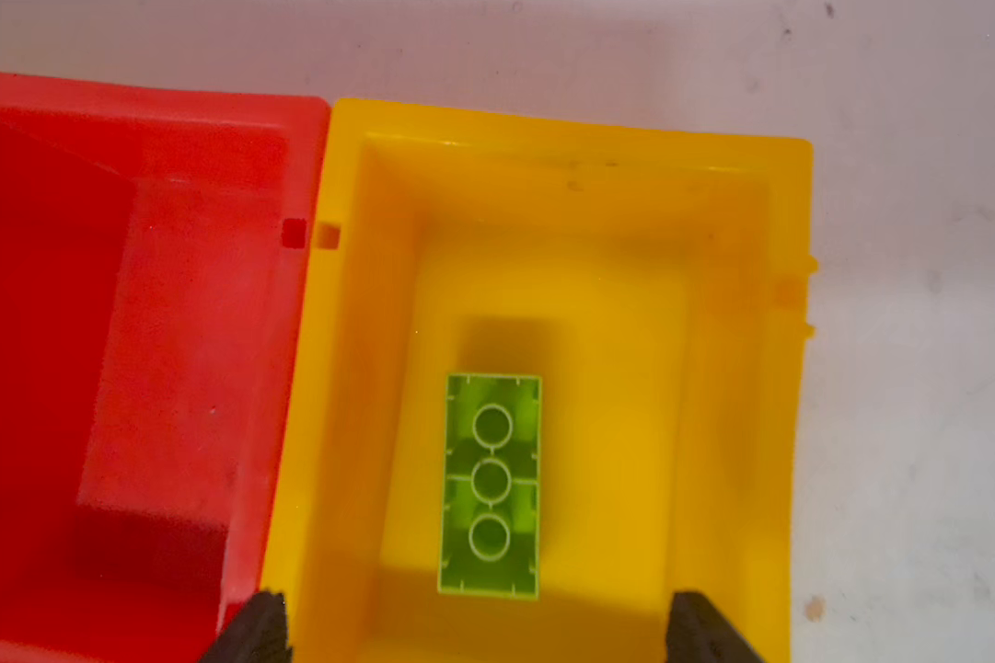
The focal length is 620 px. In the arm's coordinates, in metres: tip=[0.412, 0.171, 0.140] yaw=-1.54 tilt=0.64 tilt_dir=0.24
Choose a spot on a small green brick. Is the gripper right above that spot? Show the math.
Small green brick: at (487, 485)
Going straight down, the gripper lands at: (513, 497)
Gap right in the image: about -0.008 m
Gap up in the image: about 0.003 m
Image right, in the arm's axes = (cos(yaw), sin(yaw)) = (cos(-1.54), sin(-1.54)) = (0.031, -1.000)
Image up, in the arm's axes = (-sin(yaw), cos(yaw)) = (1.000, 0.031)
Move = gap right * image right + gap up * image up = -0.008 * (0.031, -1.000) + 0.003 * (1.000, 0.031) = (0.003, 0.008) m
New position = tip + move = (0.412, 0.171) + (0.003, 0.008) = (0.415, 0.179) m
Distance to move = sqrt(0.003^2 + 0.008^2) = 0.009 m
Lined up (within 0.02 m)? 0.009 < 0.02, so yes
